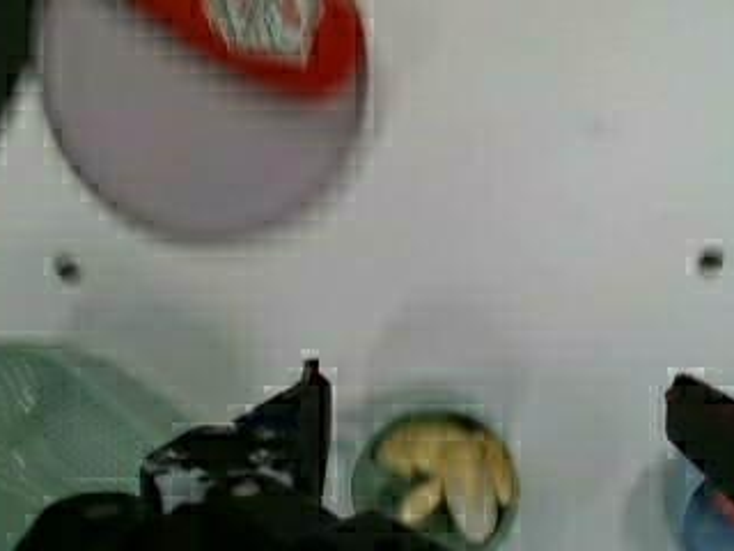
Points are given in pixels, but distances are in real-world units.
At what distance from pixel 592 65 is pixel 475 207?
0.419 feet

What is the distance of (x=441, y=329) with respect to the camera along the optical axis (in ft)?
1.61

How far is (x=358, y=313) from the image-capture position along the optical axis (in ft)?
1.61

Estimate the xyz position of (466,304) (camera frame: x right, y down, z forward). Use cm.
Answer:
(6.9, 2.0, 49.2)

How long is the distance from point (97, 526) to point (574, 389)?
441mm

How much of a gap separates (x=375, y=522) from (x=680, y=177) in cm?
47.2

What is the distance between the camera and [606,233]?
1.624ft

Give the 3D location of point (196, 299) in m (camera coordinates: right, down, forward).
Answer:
(-0.119, 0.017, 0.494)

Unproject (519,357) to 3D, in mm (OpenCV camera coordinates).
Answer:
(105, 56, 492)

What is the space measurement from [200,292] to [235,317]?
30 mm

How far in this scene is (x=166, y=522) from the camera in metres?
0.10

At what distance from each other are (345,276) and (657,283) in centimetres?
21.6

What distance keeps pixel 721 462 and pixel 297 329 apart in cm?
36.3

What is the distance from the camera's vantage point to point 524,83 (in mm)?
494

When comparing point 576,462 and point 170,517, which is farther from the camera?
point 576,462

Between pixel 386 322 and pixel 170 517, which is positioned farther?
pixel 386 322

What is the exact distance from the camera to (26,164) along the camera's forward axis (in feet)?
1.62

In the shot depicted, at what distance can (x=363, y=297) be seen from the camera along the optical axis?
19.36 inches

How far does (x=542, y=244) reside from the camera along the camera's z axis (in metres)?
0.49

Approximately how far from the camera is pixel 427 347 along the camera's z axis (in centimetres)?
49.1
